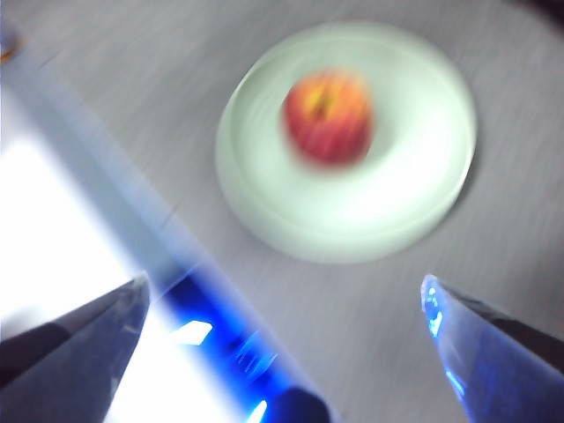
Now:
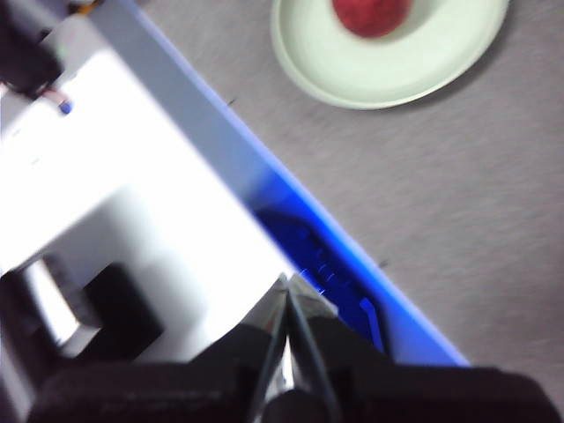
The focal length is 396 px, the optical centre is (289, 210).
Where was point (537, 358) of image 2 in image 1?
out of view
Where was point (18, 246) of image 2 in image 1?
out of view
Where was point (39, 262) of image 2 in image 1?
out of view
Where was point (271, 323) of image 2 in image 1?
on the gripper
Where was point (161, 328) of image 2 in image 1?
out of view
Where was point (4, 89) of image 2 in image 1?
out of view
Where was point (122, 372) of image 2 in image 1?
on the gripper
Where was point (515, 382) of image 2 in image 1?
on the gripper
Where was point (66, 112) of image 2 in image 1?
out of view
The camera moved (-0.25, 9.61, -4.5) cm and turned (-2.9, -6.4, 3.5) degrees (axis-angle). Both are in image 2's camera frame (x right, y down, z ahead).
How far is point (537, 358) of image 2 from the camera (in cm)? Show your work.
Match in image 1: out of view, so can't triangulate
Depth by eye ≈ 29.4 cm
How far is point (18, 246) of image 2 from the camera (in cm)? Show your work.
Match in image 1: out of view, so can't triangulate
Depth by eye ≈ 43.2 cm
